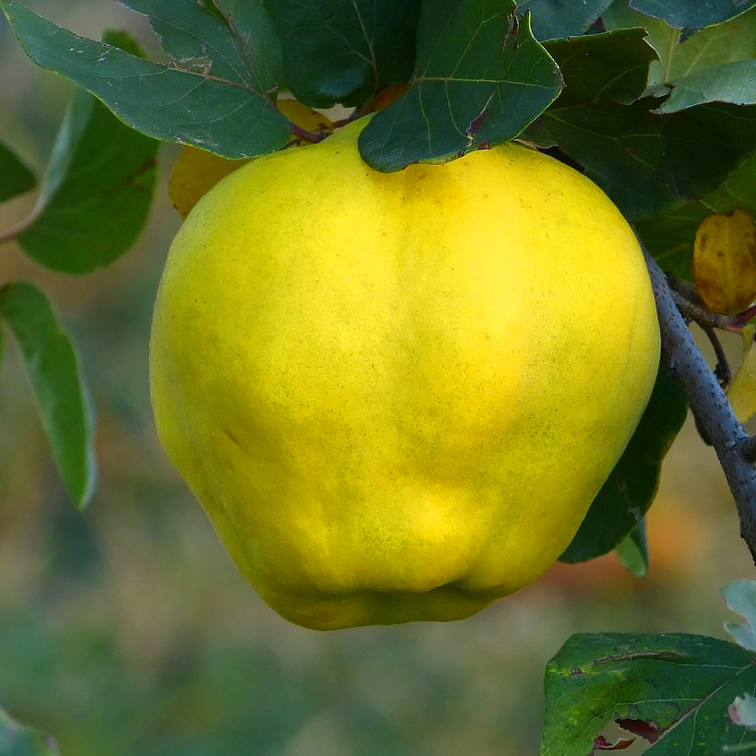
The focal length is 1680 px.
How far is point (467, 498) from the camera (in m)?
0.28
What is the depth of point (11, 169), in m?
0.40
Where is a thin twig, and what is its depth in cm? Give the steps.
Position in the image: (720, 358)
Endpoints: (709, 325), (726, 389)
Size in the image = sqrt((726 - 709)^2 + (389 - 325)^2) = 66 px
Actual size ≈ 1.2 cm
Depth = focal length * actual size / size in the image = 1680 * 1.2 / 66 = 30.5 cm
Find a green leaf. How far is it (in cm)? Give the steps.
Position in the image: (631, 474)
Endpoints: (584, 561), (679, 385)
Size in the image = sqrt((679 - 584)^2 + (561 - 385)^2) = 200 px
Actual size ≈ 4.0 cm
Depth = focal length * actual size / size in the image = 1680 * 4.0 / 200 = 33.6 cm
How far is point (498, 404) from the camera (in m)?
0.27
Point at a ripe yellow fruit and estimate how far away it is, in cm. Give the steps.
Position in the image: (398, 372)
Endpoints: (184, 476), (642, 258)
Size in the image = sqrt((642 - 184)^2 + (476 - 258)^2) = 507 px
Actual size ≈ 8.2 cm
Depth = focal length * actual size / size in the image = 1680 * 8.2 / 507 = 27.2 cm
